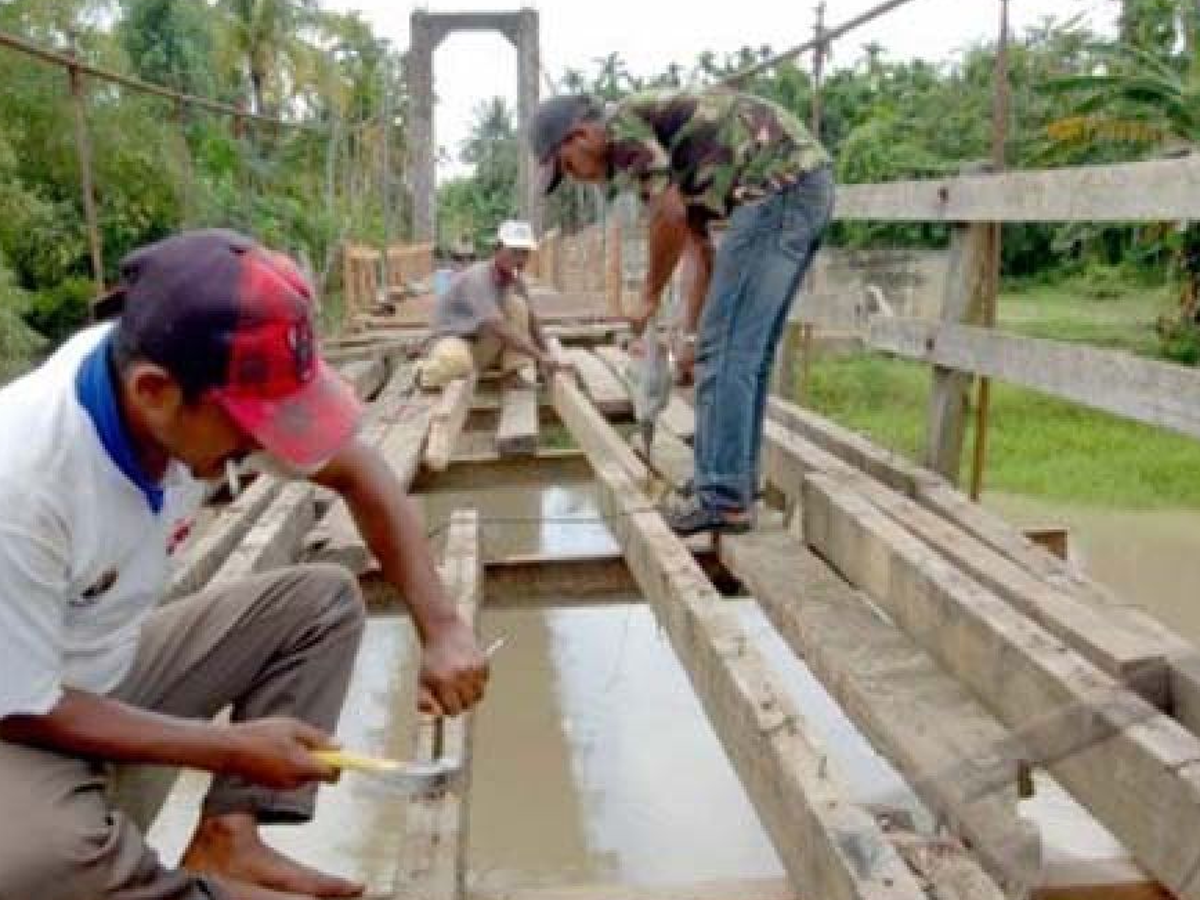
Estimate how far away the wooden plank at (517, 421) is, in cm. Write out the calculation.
Opposite edges: (516, 387), (518, 454)
Actual size ≈ 26.7 cm
Apparent size = sqrt((518 - 516)^2 + (454 - 387)^2) = 67 px
Focal length ≈ 1360 px
Distance from the camera = focal length * actual size / apparent size = 1360 * 26.7 / 67 = 542.0 cm
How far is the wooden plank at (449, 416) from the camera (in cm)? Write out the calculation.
Opposite edges: (470, 372), (435, 472)
Actual size ≈ 41.1 cm
Apparent size = sqrt((470 - 435)^2 + (472 - 372)^2) = 106 px
Distance from the camera = focal length * actual size / apparent size = 1360 * 41.1 / 106 = 527.3 cm
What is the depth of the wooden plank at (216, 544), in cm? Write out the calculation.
Opposite edges: (268, 474), (166, 599)
Actual size ≈ 38.5 cm
Apparent size = sqrt((268 - 166)^2 + (599 - 474)^2) = 161 px
Distance from the camera = focal length * actual size / apparent size = 1360 * 38.5 / 161 = 325.2 cm
